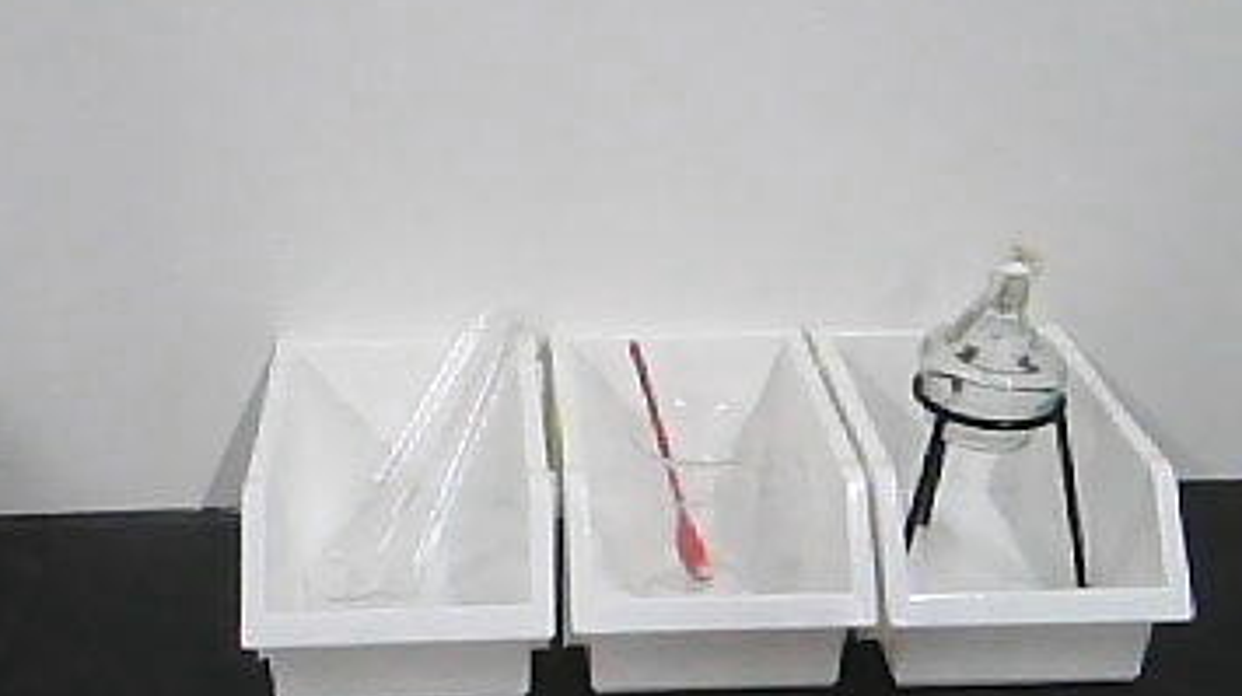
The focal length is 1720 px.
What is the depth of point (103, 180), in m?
0.975
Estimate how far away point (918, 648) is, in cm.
87.9
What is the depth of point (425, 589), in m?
0.975
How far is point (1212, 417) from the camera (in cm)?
109.6
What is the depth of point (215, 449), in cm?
104.8
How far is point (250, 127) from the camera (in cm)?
96.8
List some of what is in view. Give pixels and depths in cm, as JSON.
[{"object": "red glass dropper", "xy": [690, 536], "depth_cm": 98.4}, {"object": "glass alcohol lamp", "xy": [995, 354], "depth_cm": 91.7}, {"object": "small beaker in bin", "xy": [697, 501], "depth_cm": 99.7}, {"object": "clear glass tubes", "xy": [414, 445], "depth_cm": 103.4}, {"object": "black metal tripod stand", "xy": [925, 491], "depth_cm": 105.1}]
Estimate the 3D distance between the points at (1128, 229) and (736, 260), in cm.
23.7
